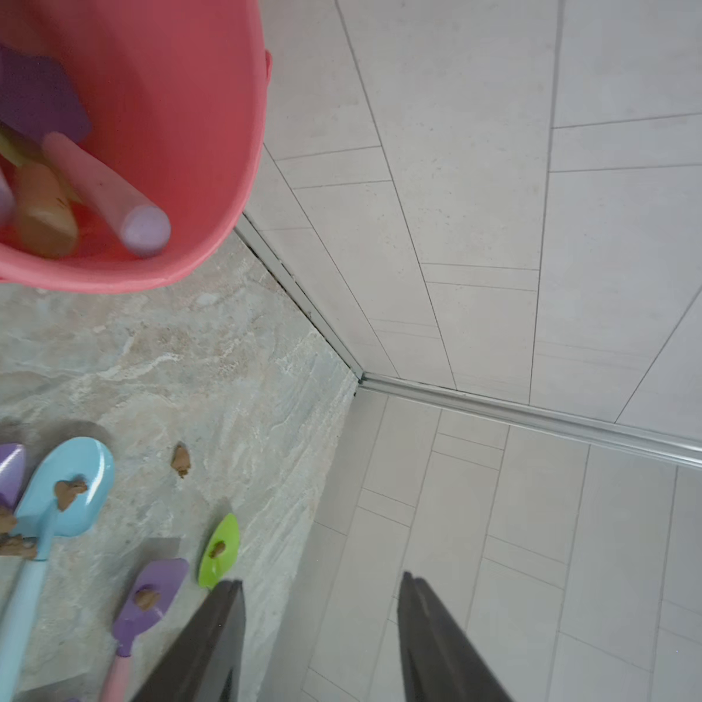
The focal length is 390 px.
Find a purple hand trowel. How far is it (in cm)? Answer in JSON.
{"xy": [162, 576], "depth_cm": 44.2}
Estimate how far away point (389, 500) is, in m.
0.794
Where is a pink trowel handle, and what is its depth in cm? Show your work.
Pixel: (135, 217)
Edge pixels: (90, 206), (120, 175)
Span in the image = sqrt((120 - 90)^2 + (206 - 175)^2) = 43 px
Real span ≈ 2.1 cm
Distance from the camera = focal length * real span / span in the image = 390 * 2.1 / 43 = 19.0 cm
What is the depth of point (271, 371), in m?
0.568
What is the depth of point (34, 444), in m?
0.317
